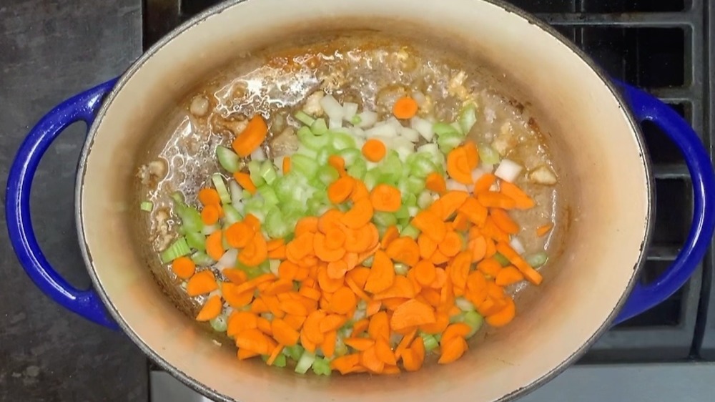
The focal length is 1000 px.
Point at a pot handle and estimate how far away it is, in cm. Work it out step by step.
Location: (22, 205)
Endpoints: (50, 111), (56, 302)
Size in the image = sqrt((56 - 50)^2 + (302 - 111)^2) = 191 px
Physical size: about 10.0 cm
Depth = focal length * physical size / size in the image = 1000 * 10.0 / 191 = 52.4 cm
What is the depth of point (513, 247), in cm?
60.4
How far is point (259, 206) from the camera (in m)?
0.586
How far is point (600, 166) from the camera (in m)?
0.579
